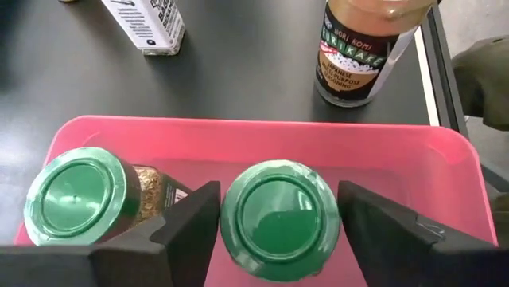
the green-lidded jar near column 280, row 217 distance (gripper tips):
2.3 centimetres
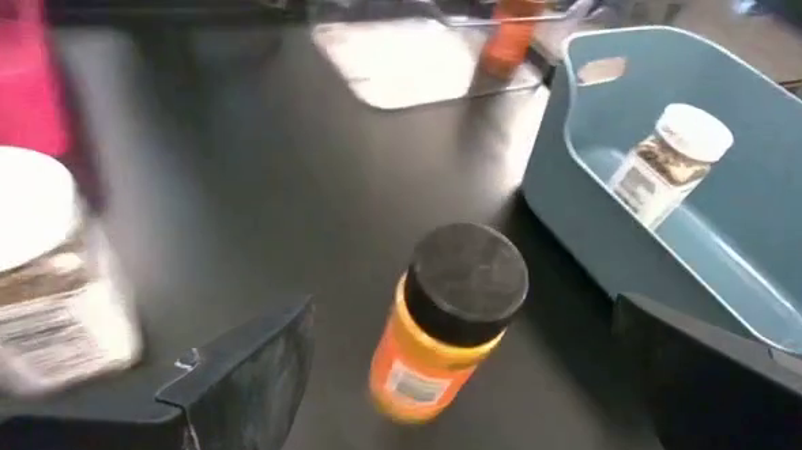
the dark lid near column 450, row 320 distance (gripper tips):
4.3 centimetres
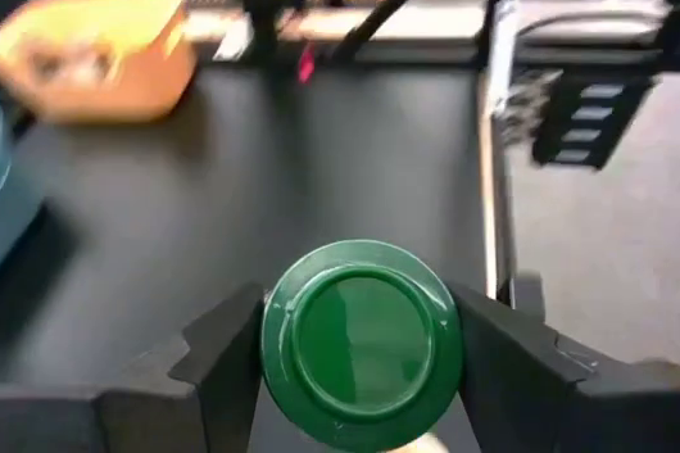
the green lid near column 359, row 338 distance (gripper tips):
2.1 centimetres
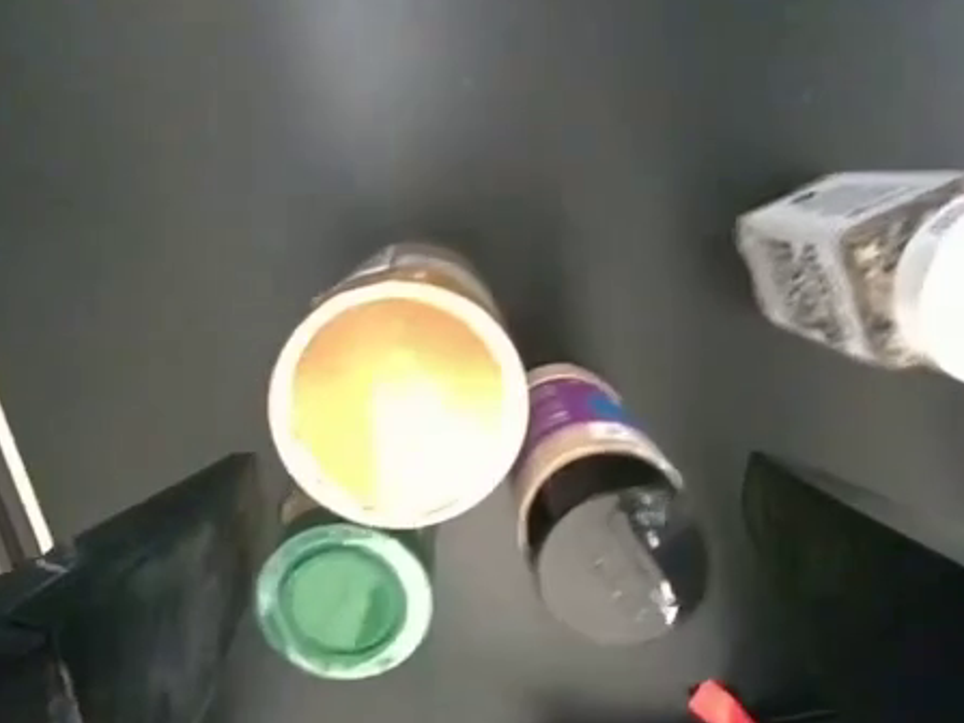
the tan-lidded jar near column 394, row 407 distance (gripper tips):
5.8 centimetres
